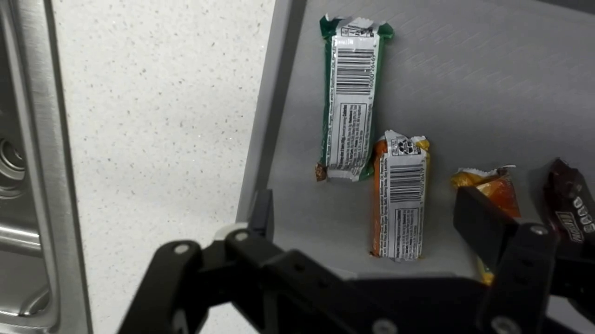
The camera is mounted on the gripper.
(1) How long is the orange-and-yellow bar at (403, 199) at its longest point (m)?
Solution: 0.108
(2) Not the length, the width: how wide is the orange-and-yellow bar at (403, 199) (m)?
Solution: 0.040
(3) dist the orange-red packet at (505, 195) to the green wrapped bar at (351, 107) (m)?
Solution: 0.138
